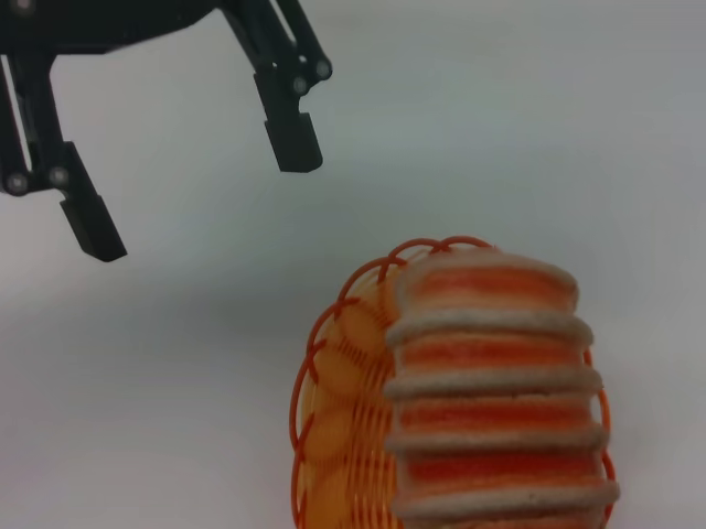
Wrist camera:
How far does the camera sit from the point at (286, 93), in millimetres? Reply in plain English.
Seen from the camera, the point at (286, 93) lies at a depth of 229 mm.
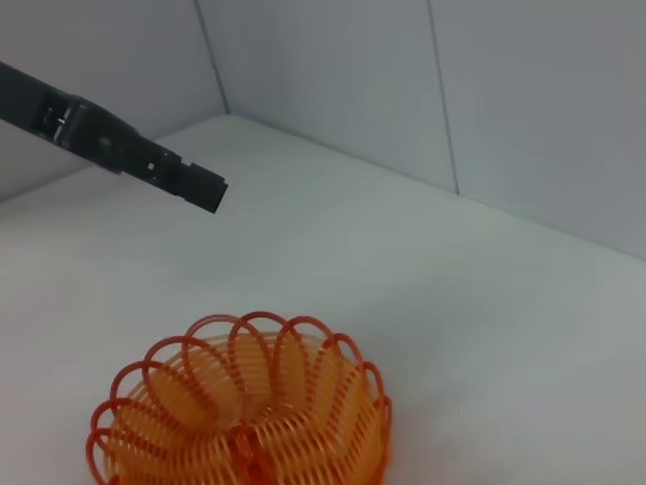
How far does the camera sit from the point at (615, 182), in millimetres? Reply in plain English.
Seen from the camera, the point at (615, 182) lies at a depth of 509 mm.
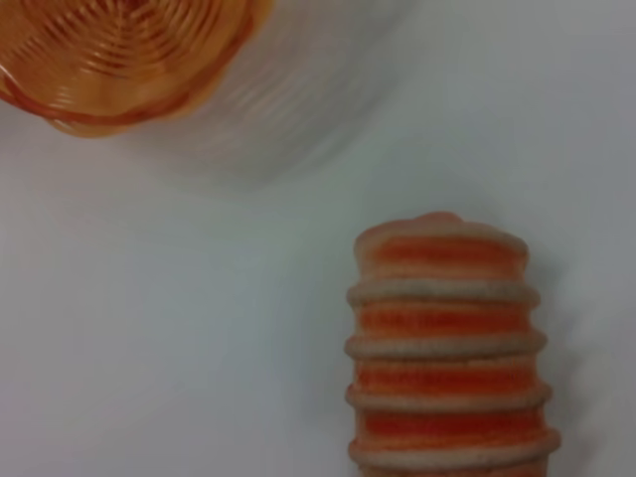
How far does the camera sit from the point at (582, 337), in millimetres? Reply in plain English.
Seen from the camera, the point at (582, 337) lies at a depth of 204 mm.
